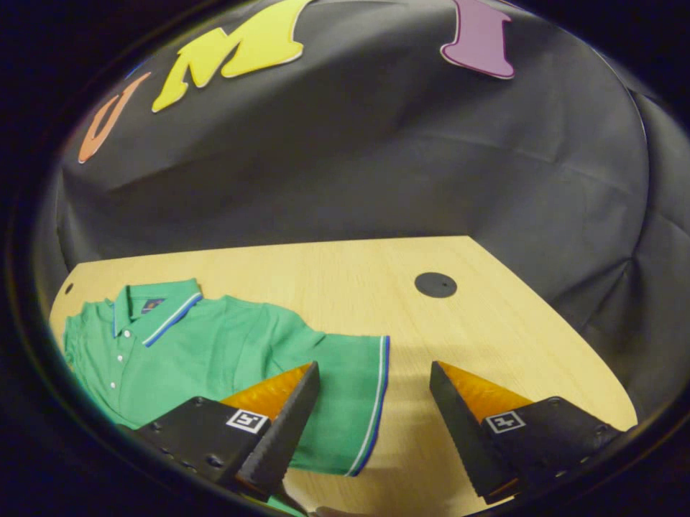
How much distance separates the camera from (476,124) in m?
0.289

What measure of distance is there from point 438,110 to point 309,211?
28.7 cm

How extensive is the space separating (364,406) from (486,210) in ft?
1.335

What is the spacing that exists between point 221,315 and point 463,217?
0.414 metres

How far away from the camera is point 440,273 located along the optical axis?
11.92 inches

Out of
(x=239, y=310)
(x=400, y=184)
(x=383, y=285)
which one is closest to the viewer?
(x=239, y=310)

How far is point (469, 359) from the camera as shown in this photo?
174 mm

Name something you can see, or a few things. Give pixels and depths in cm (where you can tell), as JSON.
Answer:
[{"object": "table", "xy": [490, 337], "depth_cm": 19.5}, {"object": "collar", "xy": [156, 301]}]

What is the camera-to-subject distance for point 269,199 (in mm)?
368

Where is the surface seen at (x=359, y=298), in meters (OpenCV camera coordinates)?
(0.016, 0.051, 0.265)

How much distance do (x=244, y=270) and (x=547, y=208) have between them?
57.4cm

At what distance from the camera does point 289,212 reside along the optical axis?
0.383 metres

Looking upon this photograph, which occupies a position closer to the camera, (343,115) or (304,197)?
(343,115)

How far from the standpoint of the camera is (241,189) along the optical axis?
1.167 feet

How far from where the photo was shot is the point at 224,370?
158 mm

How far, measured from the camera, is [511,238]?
393 mm

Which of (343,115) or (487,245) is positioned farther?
(487,245)

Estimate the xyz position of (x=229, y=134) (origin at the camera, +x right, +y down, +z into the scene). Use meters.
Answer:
(-0.193, -0.231, 0.301)
